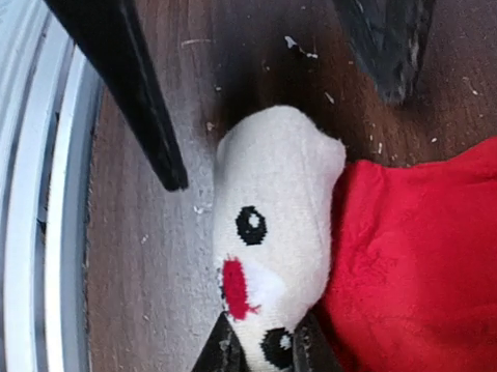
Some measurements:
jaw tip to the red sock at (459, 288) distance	0.054 metres.
